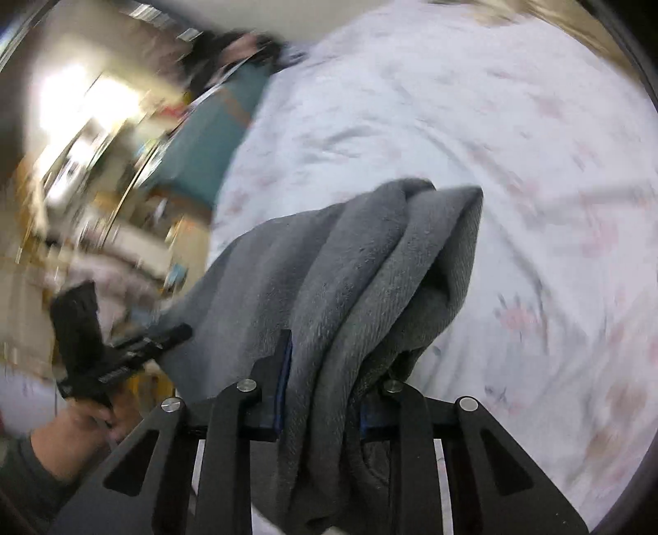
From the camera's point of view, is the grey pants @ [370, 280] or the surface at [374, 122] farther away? surface at [374, 122]
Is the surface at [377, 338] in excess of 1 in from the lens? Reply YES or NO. YES
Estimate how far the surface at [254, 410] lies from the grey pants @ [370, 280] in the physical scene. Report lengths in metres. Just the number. 0.059
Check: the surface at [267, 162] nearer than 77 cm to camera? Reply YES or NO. YES
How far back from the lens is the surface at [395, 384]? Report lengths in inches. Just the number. 3.0
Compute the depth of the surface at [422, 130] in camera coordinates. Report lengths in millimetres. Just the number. 293
